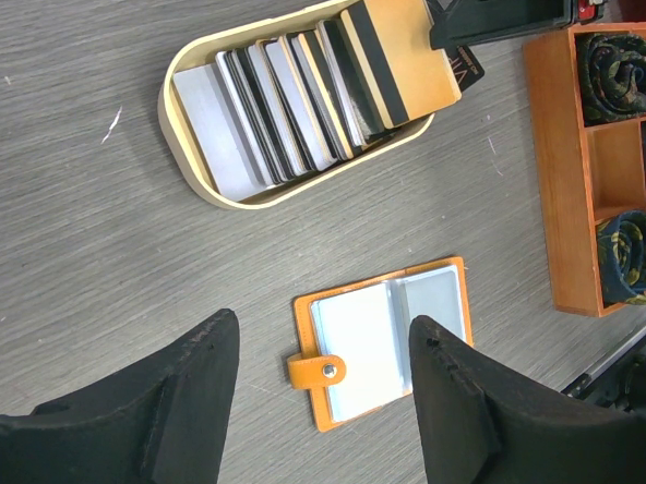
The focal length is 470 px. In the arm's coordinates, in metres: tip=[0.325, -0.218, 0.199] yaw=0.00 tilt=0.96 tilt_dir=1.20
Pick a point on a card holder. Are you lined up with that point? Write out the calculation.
Card holder: pixel (318, 370)
Where the gripper would land, going straight down: (197, 287)
Offset right in the picture: about 0.079 m
Offset up in the picture: about -0.059 m
Picture right, in the arm's axes = (cos(yaw), sin(yaw)) = (cos(0.00), sin(0.00)) = (1.000, 0.000)
Picture up, in the arm's axes = (-sin(yaw), cos(yaw)) = (0.000, 1.000)
Move = offset right * picture right + offset up * picture up = 0.079 * (1.000, 0.000) + (-0.059) * (0.000, 1.000) = (0.079, -0.059) m
Target = tip + move = (0.325, -0.218) + (0.079, -0.059) = (0.404, -0.277) m
Length of the move = sqrt(0.079^2 + (-0.059)^2) = 0.099 m
Lined up (within 0.02 m)? 0.099 >= 0.02, so no
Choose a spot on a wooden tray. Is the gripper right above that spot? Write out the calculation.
Wooden tray: pixel (582, 166)
Where the gripper would land, going straight down: (197, 287)
Offset right in the picture: about 0.320 m
Offset up in the picture: about 0.100 m
Picture right, in the arm's axes = (cos(yaw), sin(yaw)) = (cos(0.00), sin(0.00)) = (1.000, 0.000)
Picture up, in the arm's axes = (-sin(yaw), cos(yaw)) = (0.000, 1.000)
Move = offset right * picture right + offset up * picture up = 0.320 * (1.000, 0.000) + 0.100 * (0.000, 1.000) = (0.320, 0.100) m
Target = tip + move = (0.325, -0.218) + (0.320, 0.100) = (0.645, -0.118) m
Length of the move = sqrt(0.320^2 + 0.100^2) = 0.335 m
Lined up (within 0.02 m)? 0.335 >= 0.02, so no
